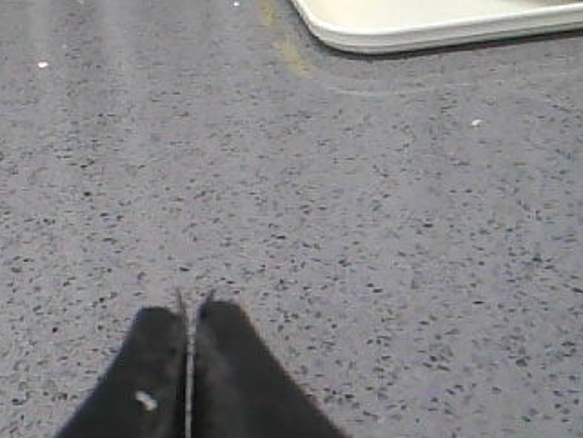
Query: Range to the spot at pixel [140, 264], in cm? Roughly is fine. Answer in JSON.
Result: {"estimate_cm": 27}
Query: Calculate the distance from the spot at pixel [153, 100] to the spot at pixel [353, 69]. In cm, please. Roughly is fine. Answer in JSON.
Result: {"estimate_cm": 9}
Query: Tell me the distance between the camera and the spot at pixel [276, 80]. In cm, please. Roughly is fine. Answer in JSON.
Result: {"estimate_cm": 39}
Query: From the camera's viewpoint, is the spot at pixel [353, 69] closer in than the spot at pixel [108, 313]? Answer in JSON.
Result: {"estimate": false}
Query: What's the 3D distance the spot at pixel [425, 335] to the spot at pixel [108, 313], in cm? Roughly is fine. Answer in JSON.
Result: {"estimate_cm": 9}
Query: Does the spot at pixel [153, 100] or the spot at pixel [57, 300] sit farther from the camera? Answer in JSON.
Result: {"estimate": "spot at pixel [153, 100]"}
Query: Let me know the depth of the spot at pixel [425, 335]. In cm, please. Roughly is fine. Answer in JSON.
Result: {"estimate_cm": 24}
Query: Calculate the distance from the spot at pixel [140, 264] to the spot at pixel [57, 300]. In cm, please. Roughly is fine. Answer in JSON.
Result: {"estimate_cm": 3}
